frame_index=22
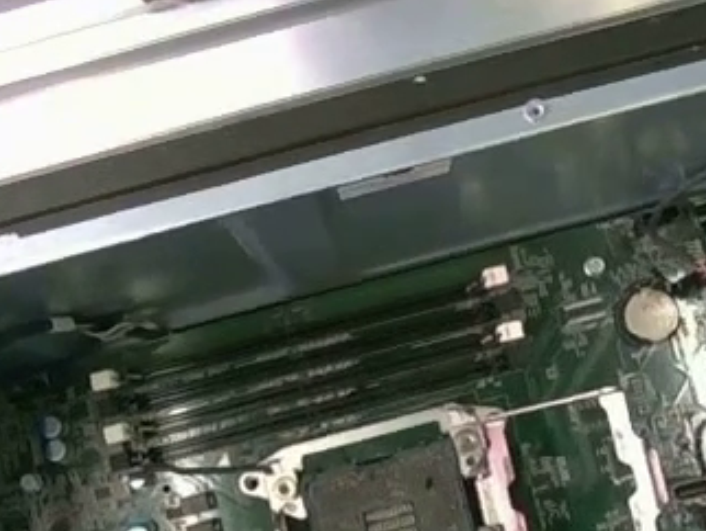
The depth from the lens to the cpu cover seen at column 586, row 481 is thirty-one centimetres.
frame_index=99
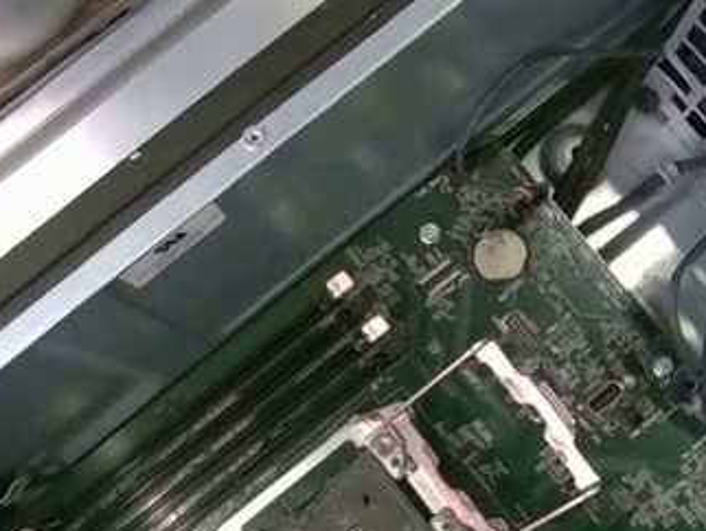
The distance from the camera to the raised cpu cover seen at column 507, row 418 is thirty-two centimetres.
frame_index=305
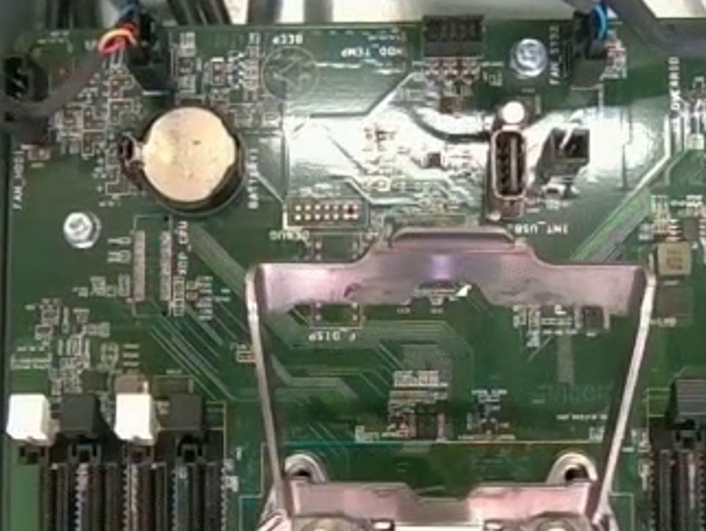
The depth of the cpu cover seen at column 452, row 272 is seventeen centimetres.
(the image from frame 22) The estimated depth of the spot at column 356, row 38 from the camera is thirty-eight centimetres.
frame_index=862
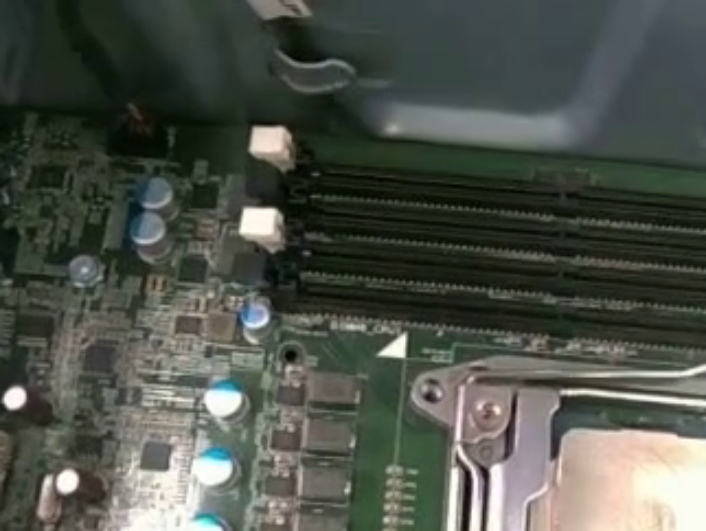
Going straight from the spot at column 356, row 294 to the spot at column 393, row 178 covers three centimetres.
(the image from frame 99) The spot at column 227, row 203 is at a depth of twenty-three centimetres.
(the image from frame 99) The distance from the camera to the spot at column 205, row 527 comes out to thirty-two centimetres.
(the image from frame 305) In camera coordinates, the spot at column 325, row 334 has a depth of eighteen centimetres.
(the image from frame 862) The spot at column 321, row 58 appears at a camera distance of twenty centimetres.
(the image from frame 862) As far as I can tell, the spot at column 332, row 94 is twenty-one centimetres from the camera.
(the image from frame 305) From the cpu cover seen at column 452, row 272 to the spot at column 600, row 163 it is four centimetres.
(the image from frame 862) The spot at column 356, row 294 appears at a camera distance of twenty centimetres.
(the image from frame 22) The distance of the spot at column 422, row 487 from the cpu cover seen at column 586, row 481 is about six centimetres.
